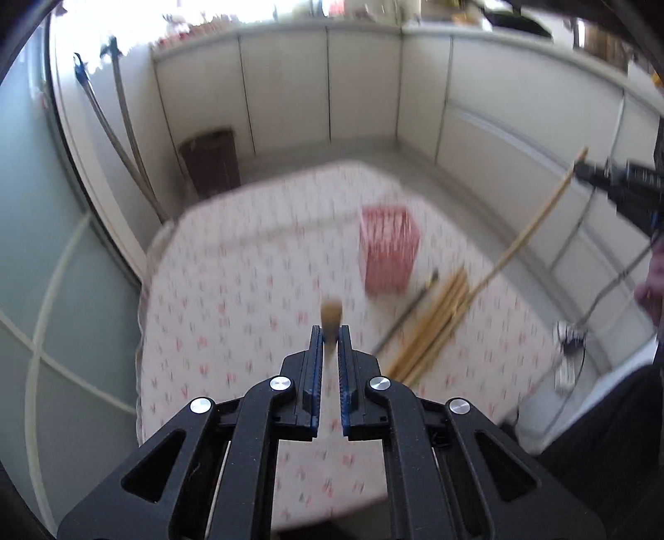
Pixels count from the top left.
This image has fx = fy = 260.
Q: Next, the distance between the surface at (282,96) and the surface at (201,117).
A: 39.5 centimeters
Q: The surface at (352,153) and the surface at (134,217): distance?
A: 117.2 centimeters
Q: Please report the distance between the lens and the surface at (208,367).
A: 30.7 centimeters
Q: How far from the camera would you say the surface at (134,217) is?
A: 54.5 centimeters
